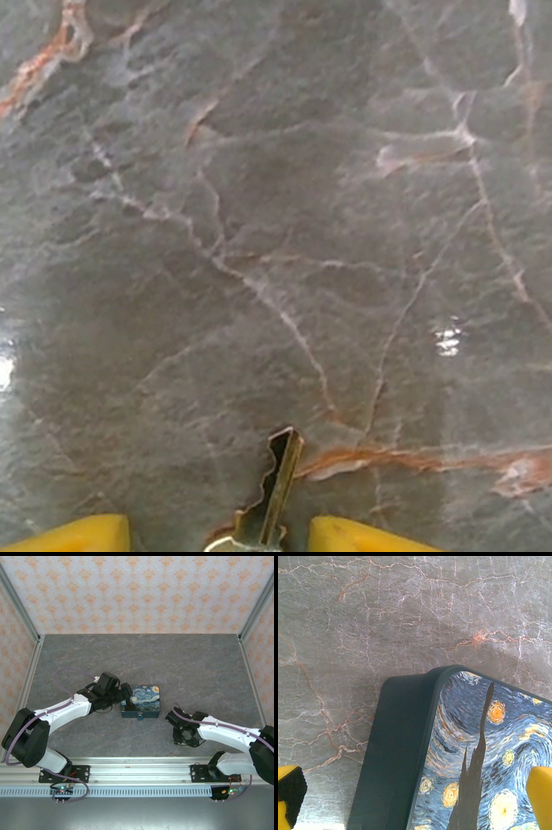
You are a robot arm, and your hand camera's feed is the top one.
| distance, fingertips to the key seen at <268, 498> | 1.1 centimetres. |
